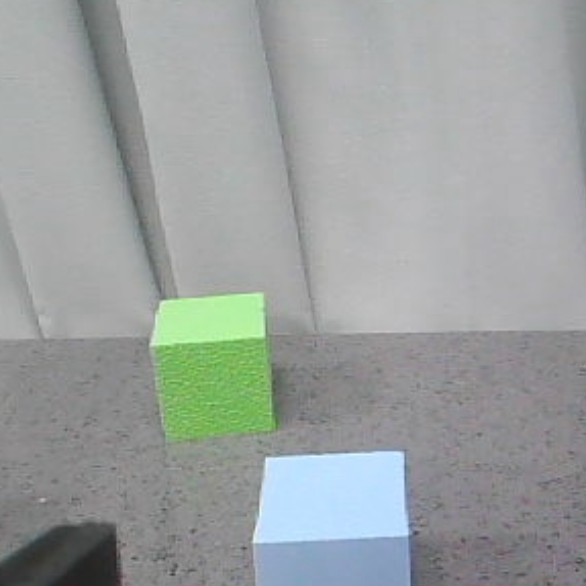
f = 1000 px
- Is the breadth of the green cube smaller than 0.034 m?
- no
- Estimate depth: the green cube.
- 0.536 m, roughly.
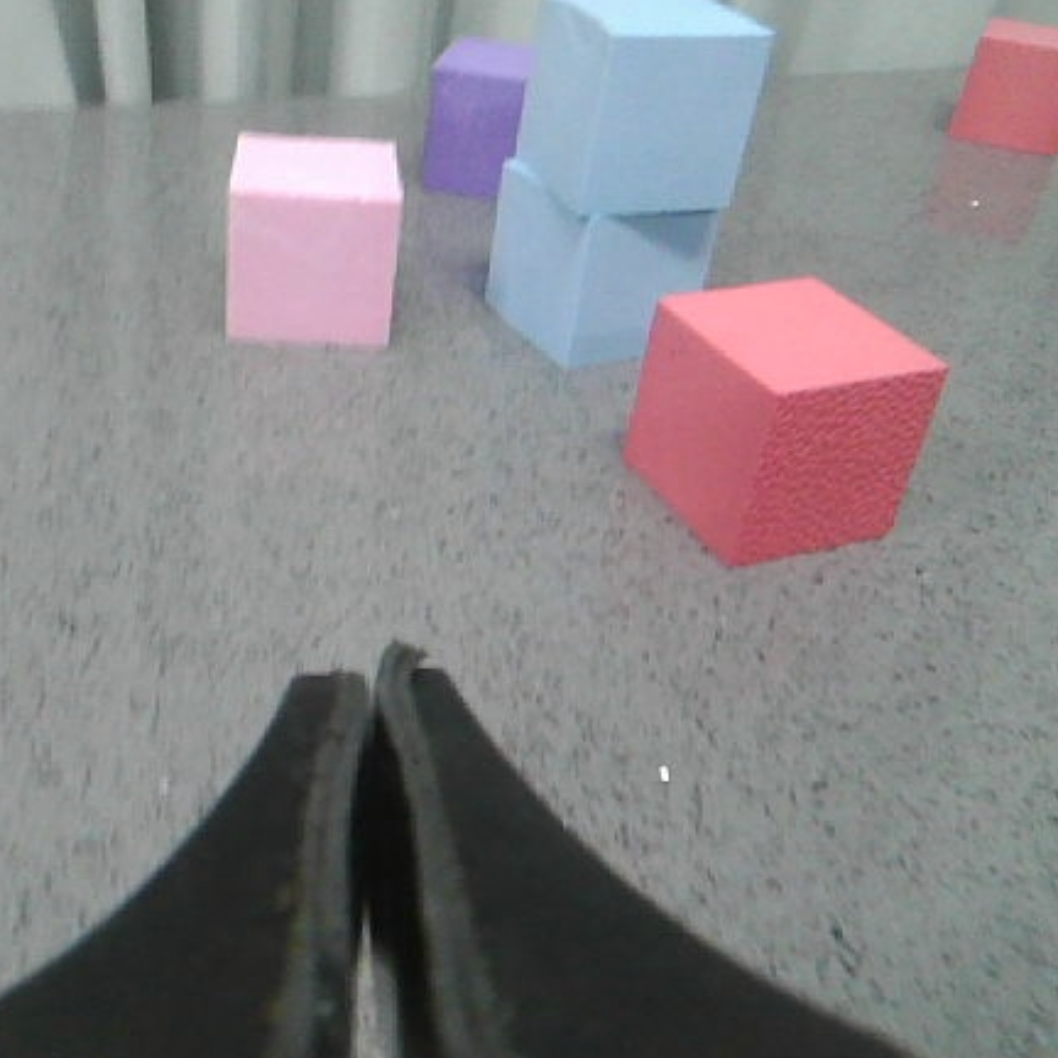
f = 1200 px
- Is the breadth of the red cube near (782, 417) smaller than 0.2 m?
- yes
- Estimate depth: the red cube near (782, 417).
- 0.331 m, roughly.
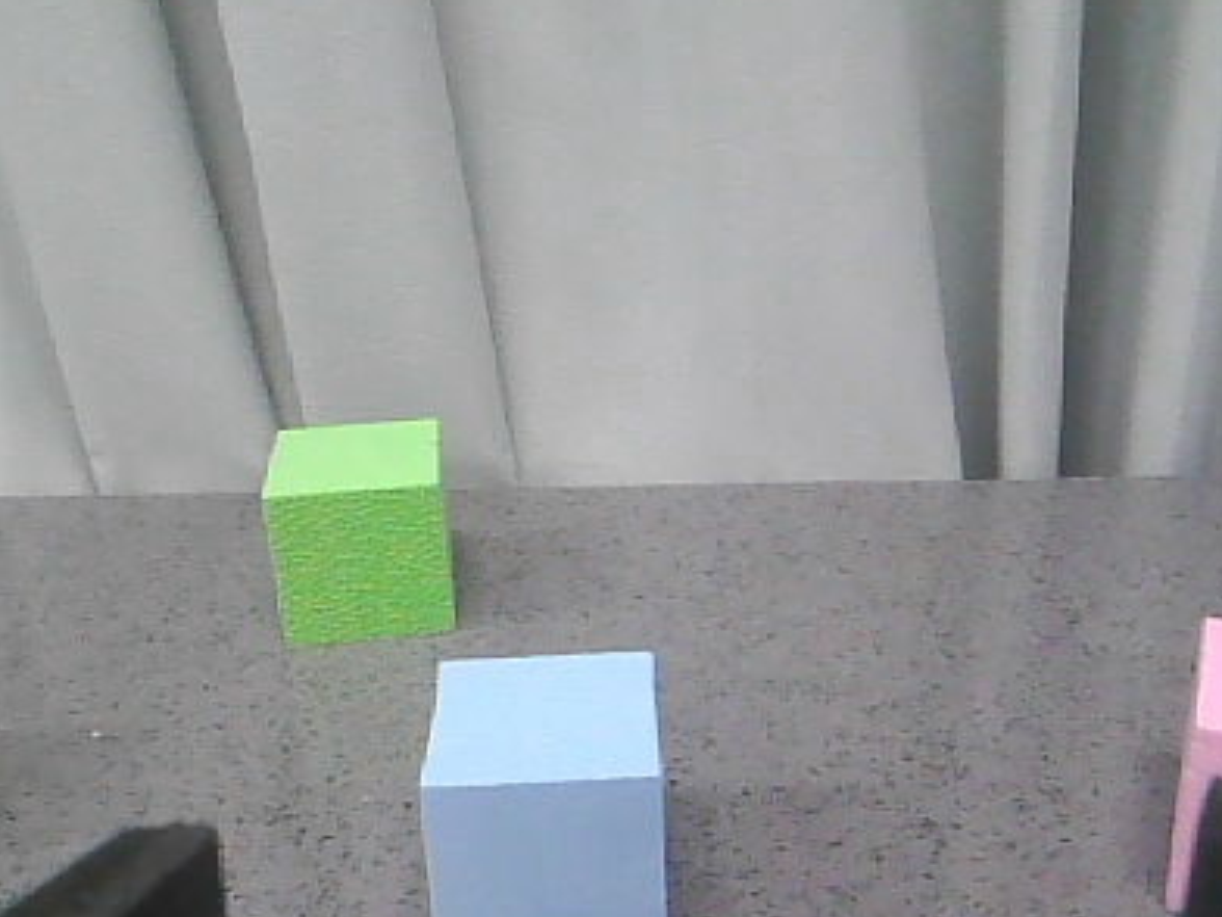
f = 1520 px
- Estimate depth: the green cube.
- 0.532 m, roughly.
